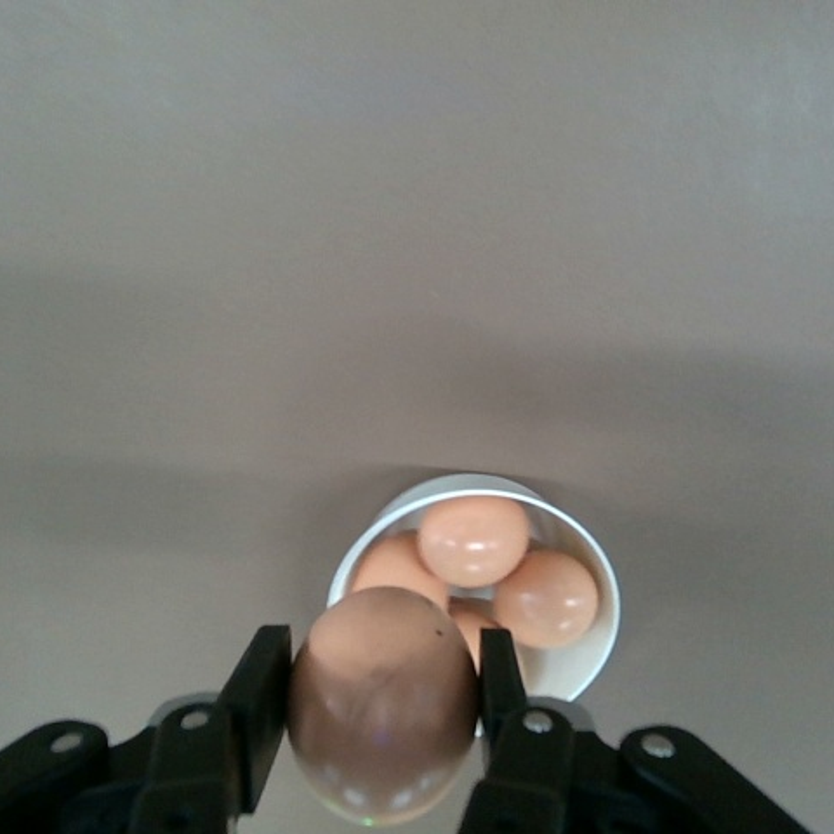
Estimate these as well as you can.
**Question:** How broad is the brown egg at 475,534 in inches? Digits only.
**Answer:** 1.7

